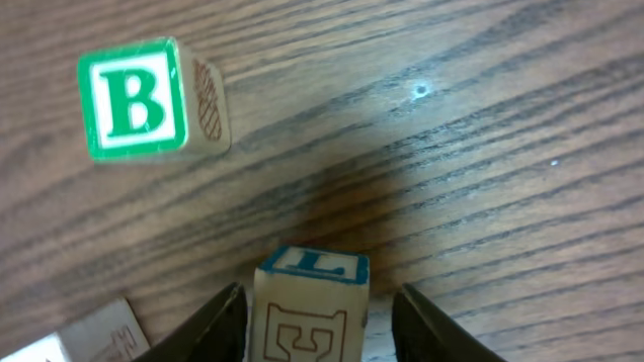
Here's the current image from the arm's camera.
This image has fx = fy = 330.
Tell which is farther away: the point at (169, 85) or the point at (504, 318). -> point at (504, 318)
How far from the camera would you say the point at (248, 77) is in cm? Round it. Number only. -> 11
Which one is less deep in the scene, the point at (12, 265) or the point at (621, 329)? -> point at (621, 329)
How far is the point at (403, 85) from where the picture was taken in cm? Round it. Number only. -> 11
